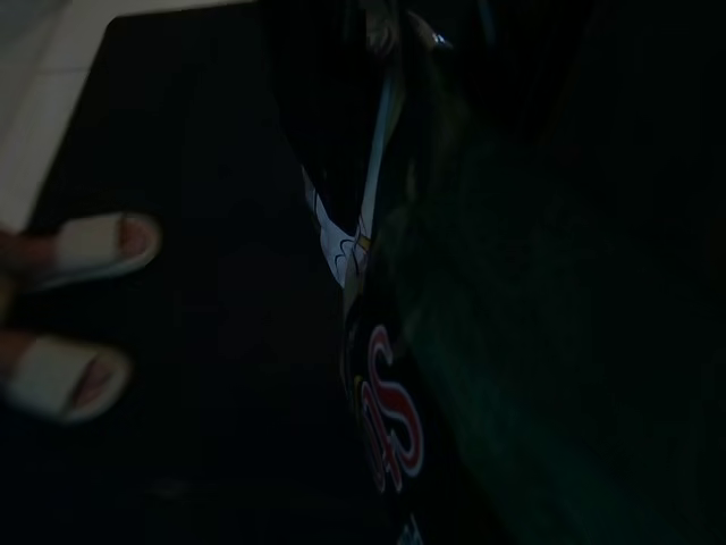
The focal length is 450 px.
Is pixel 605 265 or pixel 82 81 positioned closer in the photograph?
pixel 605 265

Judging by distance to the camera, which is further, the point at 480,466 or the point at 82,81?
the point at 82,81

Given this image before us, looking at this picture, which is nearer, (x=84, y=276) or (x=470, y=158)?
(x=470, y=158)

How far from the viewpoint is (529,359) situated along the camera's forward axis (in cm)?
6.1

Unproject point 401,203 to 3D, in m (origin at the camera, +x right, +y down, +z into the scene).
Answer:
(0.007, -0.015, 0.086)

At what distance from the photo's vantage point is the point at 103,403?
53.9cm

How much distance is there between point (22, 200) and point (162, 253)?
276mm

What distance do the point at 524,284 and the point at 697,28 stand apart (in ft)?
0.171

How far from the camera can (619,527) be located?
5.1 centimetres

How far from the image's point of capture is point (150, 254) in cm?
61.7

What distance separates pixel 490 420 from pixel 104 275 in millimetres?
661

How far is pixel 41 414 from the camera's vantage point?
54.6 centimetres

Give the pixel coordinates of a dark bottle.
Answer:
(380,376)

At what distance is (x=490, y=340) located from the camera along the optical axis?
6.5 centimetres

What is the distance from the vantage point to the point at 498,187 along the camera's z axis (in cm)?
6.6

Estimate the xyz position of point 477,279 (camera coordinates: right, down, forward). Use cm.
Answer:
(1.7, 0.0, 6.8)

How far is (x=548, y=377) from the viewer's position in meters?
0.059
